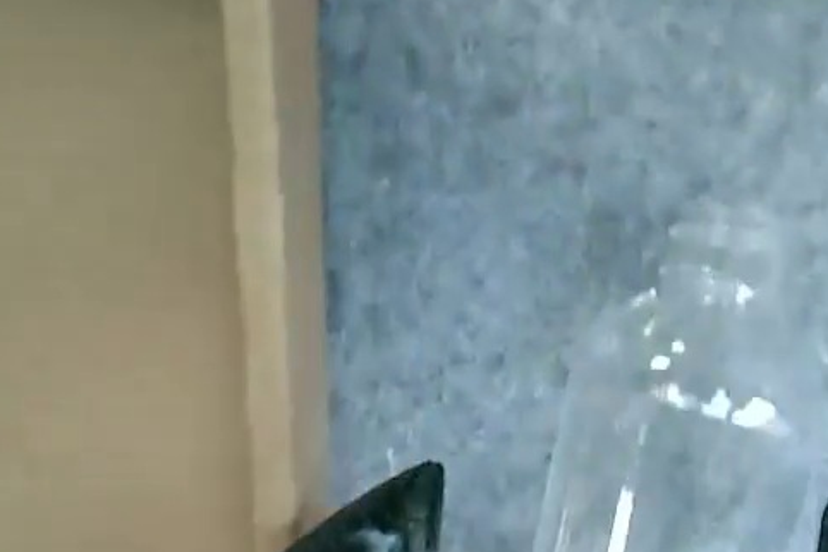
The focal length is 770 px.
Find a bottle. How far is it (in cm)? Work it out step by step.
Position in the image: (675, 496)
Endpoints: (552, 469), (796, 518)
Apparent span = √((796 − 552)² + (518 − 469)²) = 249 px
Actual span ≈ 4.9 cm
Depth = focal length × actual span ÷ apparent span = 770 × 4.9 ÷ 249 = 15.2 cm
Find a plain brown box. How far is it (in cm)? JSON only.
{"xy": [134, 380], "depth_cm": 14.4}
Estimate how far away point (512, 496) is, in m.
0.152
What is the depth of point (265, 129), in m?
0.096
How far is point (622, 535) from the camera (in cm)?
15.5
